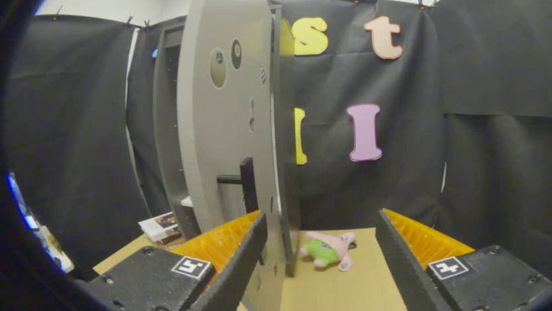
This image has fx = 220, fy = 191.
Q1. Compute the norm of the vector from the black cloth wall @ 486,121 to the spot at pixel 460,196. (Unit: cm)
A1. 43.6

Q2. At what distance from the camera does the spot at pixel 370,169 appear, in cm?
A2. 99.6

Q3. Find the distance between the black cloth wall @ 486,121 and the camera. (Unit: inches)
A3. 21.9

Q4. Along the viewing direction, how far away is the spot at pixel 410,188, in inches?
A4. 38.3

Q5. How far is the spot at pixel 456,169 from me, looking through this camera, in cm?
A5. 78.9

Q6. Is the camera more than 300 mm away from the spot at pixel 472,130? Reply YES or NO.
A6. YES

